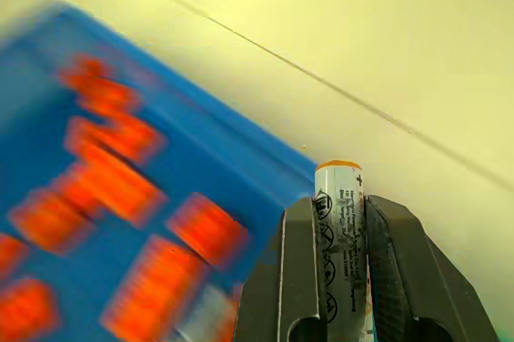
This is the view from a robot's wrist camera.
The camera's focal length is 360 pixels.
Would the orange brick seen at (201, 223) go between two walls 57mm apart? Reply YES or NO.
YES
